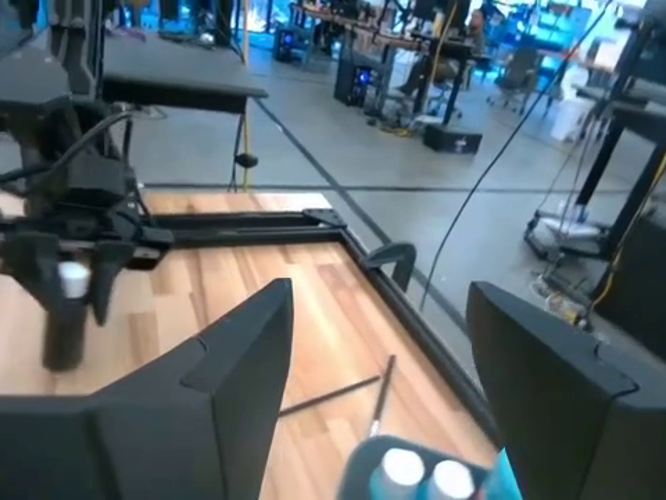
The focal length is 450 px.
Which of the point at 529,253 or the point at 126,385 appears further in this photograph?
the point at 529,253

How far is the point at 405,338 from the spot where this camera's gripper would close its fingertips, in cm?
46.9

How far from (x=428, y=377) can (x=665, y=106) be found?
7.940 feet

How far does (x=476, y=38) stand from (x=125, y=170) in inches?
184.45

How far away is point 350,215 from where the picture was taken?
9.084 ft

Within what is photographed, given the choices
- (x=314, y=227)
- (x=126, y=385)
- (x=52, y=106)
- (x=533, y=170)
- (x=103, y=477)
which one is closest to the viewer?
(x=103, y=477)

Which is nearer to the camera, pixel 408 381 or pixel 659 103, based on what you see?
pixel 408 381

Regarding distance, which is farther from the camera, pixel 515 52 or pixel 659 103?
pixel 515 52

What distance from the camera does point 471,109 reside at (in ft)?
18.014

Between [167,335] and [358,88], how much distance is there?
5010 millimetres

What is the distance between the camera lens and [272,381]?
8.7cm

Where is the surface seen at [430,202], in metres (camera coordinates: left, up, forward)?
(-0.704, 0.343, 3.206)

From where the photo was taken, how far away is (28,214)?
38.2 cm

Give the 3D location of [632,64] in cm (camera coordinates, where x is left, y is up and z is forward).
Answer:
(-153.3, 94.9, 223.7)

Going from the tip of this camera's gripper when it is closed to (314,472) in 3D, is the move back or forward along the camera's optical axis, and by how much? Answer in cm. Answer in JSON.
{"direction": "forward", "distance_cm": 27.6}

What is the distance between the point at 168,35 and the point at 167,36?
30 mm

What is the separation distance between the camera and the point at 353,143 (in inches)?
157.88

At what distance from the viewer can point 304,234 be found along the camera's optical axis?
0.713 metres

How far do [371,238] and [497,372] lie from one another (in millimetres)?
2490

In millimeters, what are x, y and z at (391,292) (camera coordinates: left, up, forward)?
(-82, -59, 620)

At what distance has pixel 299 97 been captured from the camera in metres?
5.048

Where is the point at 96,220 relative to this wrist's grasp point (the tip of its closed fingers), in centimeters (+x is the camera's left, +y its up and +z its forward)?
(22.6, 4.6, 30.0)

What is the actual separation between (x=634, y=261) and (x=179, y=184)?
248.1 cm

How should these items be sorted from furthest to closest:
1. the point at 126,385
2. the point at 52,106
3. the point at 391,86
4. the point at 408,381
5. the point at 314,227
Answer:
the point at 391,86 > the point at 314,227 > the point at 408,381 > the point at 52,106 > the point at 126,385

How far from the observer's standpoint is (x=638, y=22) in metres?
2.145

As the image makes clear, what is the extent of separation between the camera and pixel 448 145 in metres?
4.277

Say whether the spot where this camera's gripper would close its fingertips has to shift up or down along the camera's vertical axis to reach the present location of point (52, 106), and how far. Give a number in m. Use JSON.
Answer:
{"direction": "up", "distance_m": 0.139}
